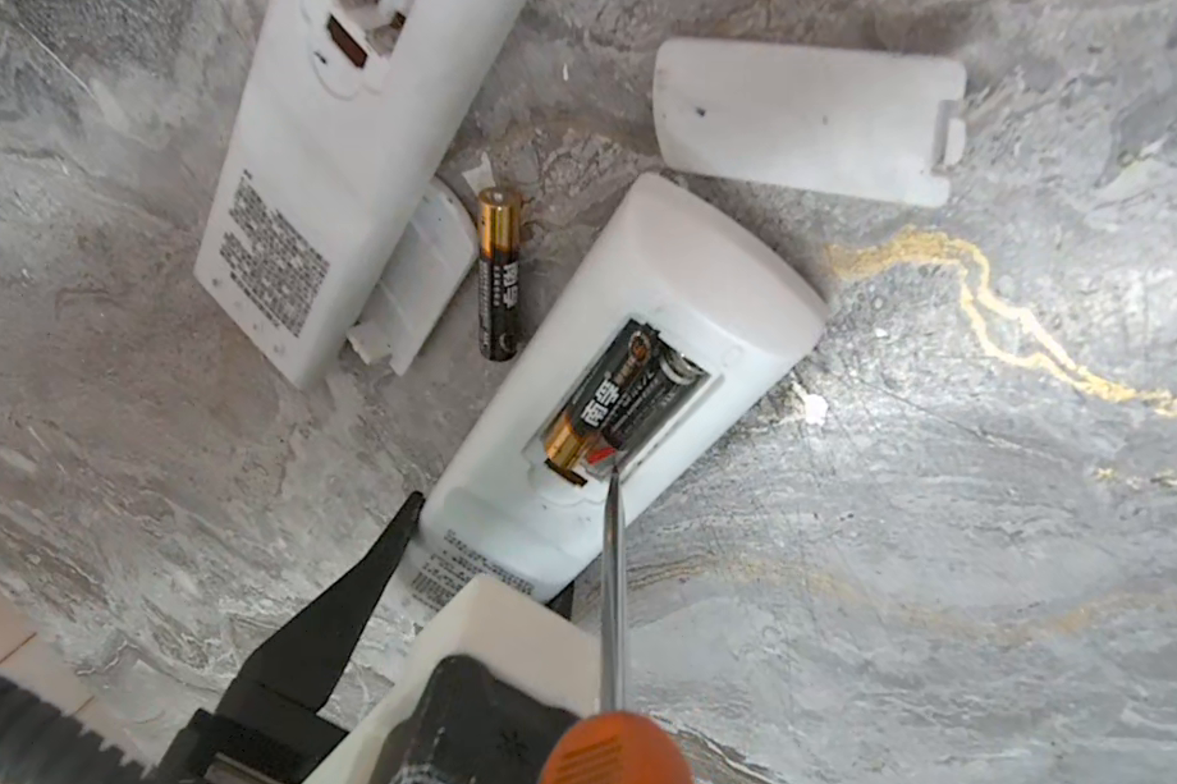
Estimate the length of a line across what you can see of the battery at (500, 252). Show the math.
Physical size ≈ 4.3 cm
Edges: (500, 186), (500, 361)
Apparent size = 361 − 186 = 175 px
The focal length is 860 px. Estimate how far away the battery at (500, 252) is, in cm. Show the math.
Distance = focal length × physical size ÷ apparent size = 860 × 4.3 ÷ 175 = 21.1 cm
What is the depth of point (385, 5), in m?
0.18
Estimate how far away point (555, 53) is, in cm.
18.6
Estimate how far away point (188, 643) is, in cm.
46.9
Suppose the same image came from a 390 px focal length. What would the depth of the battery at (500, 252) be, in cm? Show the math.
Distance = focal length × physical size ÷ apparent size = 390 × 4.3 ÷ 175 = 9.6 cm
